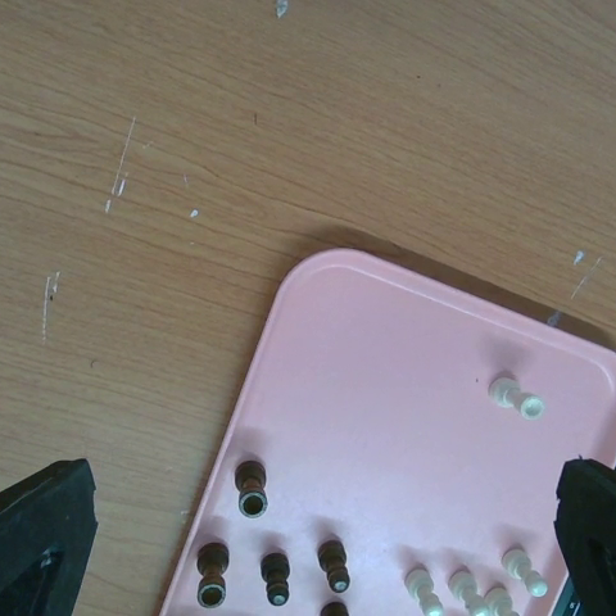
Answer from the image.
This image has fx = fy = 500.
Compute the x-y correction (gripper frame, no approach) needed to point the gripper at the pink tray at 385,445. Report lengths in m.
right 0.033 metres; down 0.113 metres
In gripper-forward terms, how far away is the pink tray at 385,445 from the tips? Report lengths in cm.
about 14.8 centimetres
